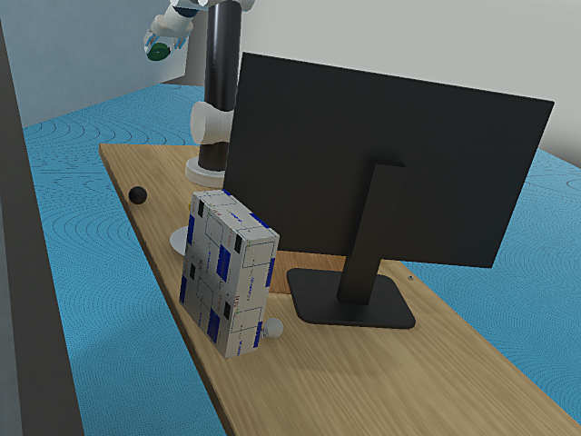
Which object lies further away from the lens, pixel (310, 286) or the ball @ (137, 195)? -> ball @ (137, 195)
How far back from the lens is pixel (171, 359) in cm? Number only. -> 217
Assess if pixel (224, 121) is at a larger distance from the camera than the box @ (227, 271). True or false? -> true
Please compute the straight-line distance between the monitor @ (376, 176) and pixel (166, 344). Answer in cm. Number only. -> 152
Looking at this photo, is pixel (166, 344) farther from the camera than the bulb @ (271, 328)? True or false? -> true
Depth to the monitor @ (376, 176), please. Answer in cm. Number only. -> 96
